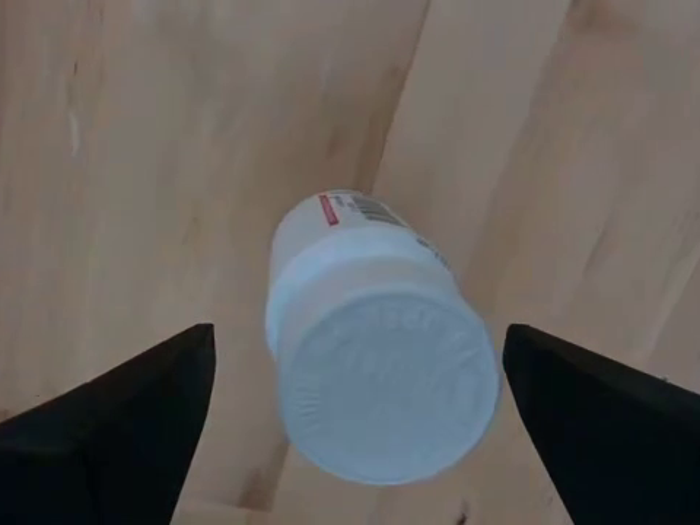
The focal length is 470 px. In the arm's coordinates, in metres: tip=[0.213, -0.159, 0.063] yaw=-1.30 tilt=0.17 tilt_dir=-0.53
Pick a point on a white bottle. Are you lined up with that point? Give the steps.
White bottle: pixel (381, 358)
Spot straight below the gripper: (366, 348)
Error right in the image ≈ -0.002 m
Error up in the image ≈ 0.008 m, after correcting for the viewing angle (in raw pixels, the point is below the landing spot)
Image right, in the arm's axes = (cos(yaw), sin(yaw)) = (cos(-1.30), sin(-1.30)) = (0.267, -0.964)
Image up, in the arm's axes = (-sin(yaw), cos(yaw)) = (0.964, 0.267)
Move = error right × image right + error up × image up = -0.002 × (0.267, -0.964) + 0.008 × (0.964, 0.267) = (0.007, 0.004) m
New position = tip + move = (0.213, -0.159) + (0.007, 0.004) = (0.220, -0.155) m
Length of the move = √(0.007² + 0.004²) = 0.008 m
Lined up (within 0.02 m)? 0.008 < 0.02, so yes
